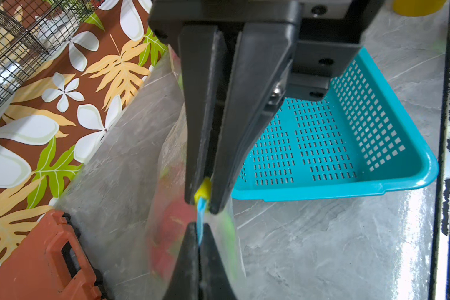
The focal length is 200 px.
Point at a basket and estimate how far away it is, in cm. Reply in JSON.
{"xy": [344, 145], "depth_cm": 37.0}
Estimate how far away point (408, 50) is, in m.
0.423
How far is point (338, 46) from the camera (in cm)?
9.1
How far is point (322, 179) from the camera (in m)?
0.354
